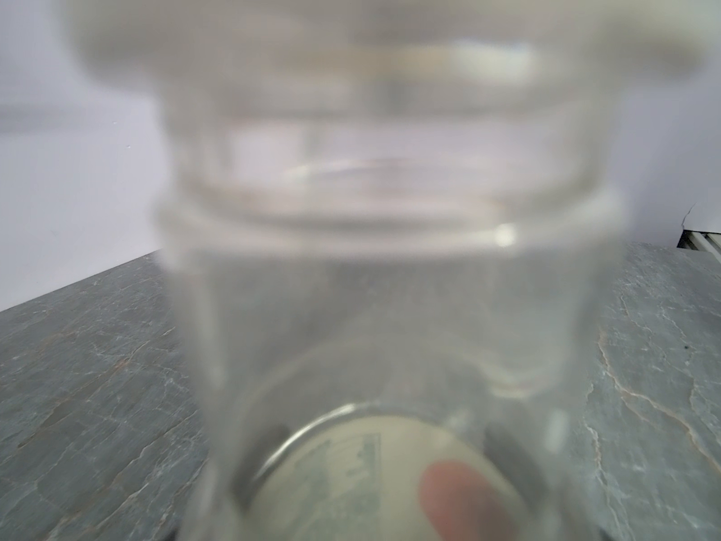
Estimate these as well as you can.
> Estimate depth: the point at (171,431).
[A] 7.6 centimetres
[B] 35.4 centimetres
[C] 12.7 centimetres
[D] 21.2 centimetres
[D] 21.2 centimetres
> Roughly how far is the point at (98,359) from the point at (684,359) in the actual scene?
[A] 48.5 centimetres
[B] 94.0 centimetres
[A] 48.5 centimetres
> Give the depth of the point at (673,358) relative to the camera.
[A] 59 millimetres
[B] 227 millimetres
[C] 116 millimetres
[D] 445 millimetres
[B] 227 millimetres
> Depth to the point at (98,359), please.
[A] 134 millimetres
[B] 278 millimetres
[B] 278 millimetres
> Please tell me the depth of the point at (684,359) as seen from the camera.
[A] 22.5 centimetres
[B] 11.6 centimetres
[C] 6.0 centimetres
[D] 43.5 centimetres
[A] 22.5 centimetres
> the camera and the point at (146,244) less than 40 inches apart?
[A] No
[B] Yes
[B] Yes
